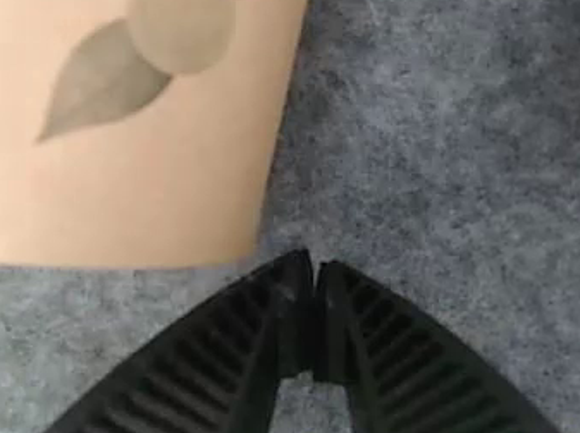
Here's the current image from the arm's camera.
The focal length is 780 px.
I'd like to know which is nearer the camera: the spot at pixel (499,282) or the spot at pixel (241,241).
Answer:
The spot at pixel (241,241)
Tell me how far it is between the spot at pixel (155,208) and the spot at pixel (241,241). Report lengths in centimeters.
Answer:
1.6 cm
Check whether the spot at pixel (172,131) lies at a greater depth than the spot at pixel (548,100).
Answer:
No
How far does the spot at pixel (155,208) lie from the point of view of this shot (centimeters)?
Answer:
9.6 cm
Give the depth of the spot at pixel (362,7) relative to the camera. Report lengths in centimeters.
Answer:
13.8 cm
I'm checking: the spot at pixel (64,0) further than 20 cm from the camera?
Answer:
No
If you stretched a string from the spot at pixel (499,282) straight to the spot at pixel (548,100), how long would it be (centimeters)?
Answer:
3.4 cm
